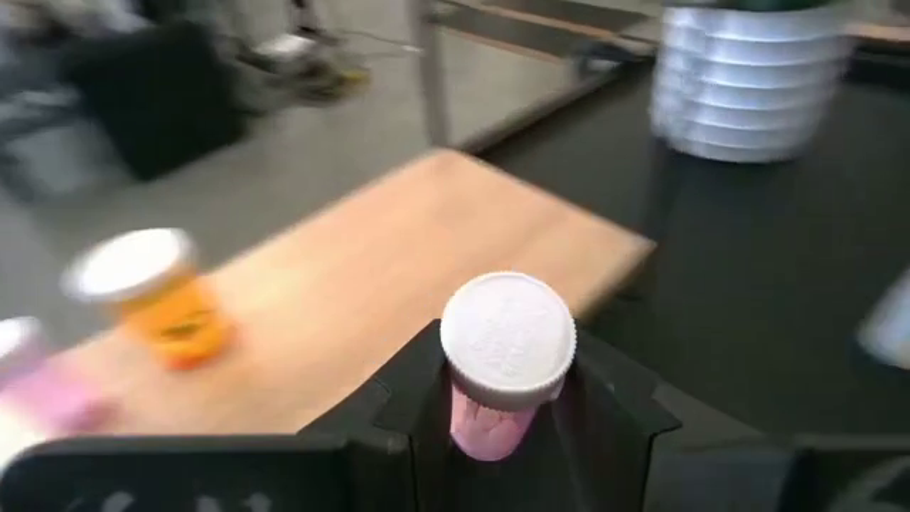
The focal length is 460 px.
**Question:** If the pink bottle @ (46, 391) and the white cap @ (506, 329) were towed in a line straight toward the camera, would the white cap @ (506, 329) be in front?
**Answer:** yes

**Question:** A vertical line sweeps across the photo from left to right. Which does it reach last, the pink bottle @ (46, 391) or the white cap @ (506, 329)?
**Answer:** the white cap

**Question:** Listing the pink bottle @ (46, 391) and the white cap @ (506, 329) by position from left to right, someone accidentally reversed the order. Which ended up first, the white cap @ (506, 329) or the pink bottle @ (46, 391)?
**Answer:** the white cap

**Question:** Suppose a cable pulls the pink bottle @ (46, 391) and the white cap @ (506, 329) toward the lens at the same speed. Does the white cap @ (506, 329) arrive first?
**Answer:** yes

